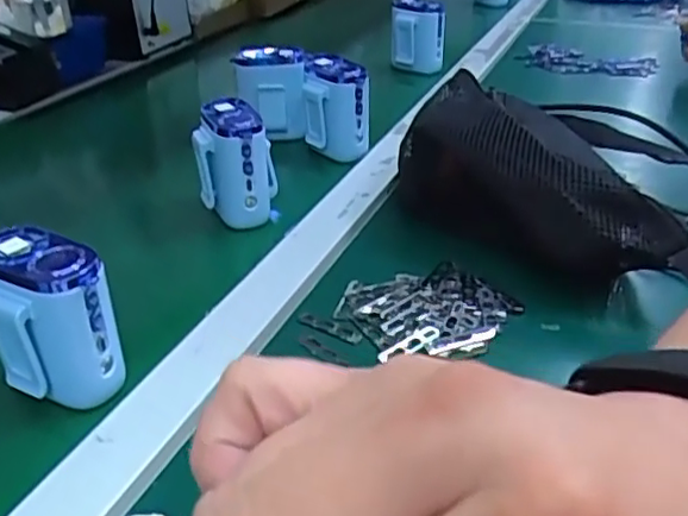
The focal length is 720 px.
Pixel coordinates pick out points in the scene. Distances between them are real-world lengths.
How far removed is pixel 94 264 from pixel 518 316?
0.24 meters

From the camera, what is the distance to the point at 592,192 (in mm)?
432

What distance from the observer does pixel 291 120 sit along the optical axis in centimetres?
68.5

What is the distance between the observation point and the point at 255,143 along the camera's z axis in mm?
523

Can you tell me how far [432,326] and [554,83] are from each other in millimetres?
590

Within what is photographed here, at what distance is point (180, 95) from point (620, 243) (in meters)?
0.76

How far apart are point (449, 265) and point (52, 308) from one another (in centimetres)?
25.5

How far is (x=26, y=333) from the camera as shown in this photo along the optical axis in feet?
1.15

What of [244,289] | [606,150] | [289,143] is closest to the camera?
[244,289]

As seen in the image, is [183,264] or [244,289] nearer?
[244,289]

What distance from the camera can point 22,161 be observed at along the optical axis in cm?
84.7

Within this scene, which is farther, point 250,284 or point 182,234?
point 182,234

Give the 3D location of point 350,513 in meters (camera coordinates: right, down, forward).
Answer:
(0.001, 0.040, 0.112)

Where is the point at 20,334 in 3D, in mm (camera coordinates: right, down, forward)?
(-157, 37, 351)

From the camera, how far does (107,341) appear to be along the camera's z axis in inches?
14.51

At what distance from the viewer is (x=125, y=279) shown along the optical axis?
945 mm

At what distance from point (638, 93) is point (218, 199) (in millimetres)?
603

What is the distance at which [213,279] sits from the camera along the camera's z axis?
100.5 centimetres

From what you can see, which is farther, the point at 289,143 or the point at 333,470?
the point at 289,143

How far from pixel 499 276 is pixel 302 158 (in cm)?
27.7

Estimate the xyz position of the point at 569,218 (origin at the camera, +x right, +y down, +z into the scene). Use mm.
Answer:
(137, -24, 438)

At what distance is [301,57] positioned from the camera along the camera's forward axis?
0.68 m

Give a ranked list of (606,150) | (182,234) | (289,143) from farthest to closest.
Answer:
(182,234), (289,143), (606,150)
